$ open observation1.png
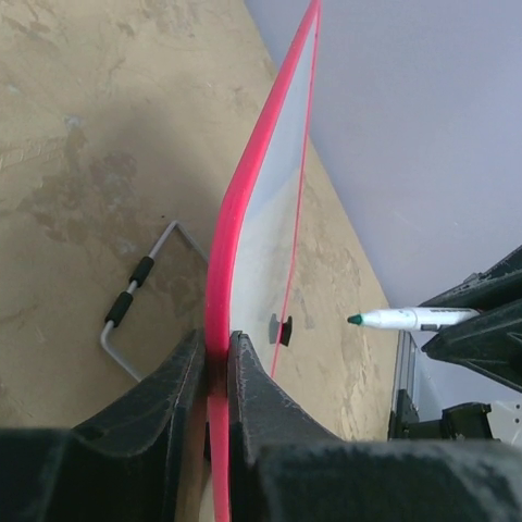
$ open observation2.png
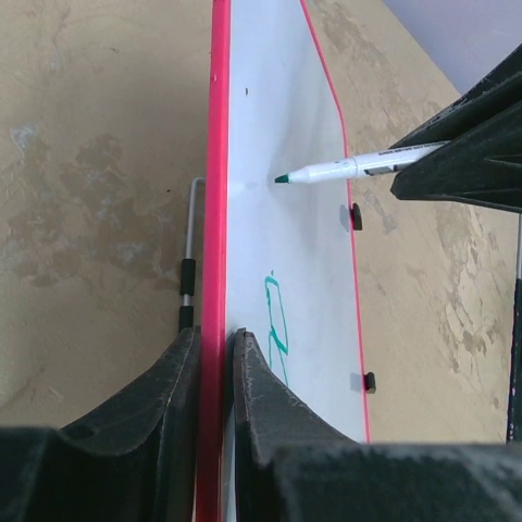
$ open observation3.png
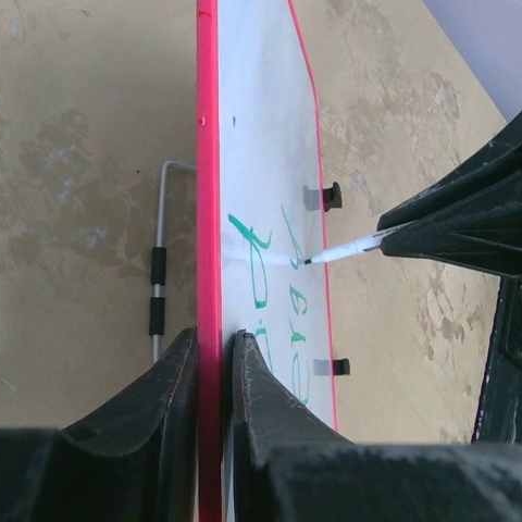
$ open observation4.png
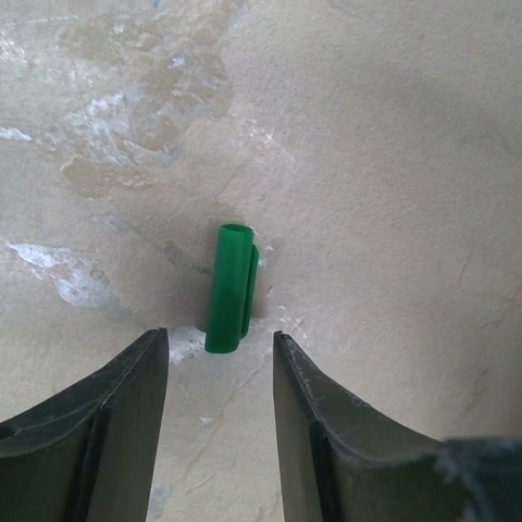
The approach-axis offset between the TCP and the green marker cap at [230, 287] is 1.3 centimetres.
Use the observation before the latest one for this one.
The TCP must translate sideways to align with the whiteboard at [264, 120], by 1.8 centimetres to the right.
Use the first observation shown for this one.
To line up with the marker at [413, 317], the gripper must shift right.
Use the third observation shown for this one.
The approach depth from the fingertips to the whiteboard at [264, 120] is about 11.3 centimetres.
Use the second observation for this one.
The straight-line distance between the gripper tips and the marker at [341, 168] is 9.7 centimetres.
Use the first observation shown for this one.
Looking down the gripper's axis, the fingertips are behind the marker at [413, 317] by 3.0 centimetres.
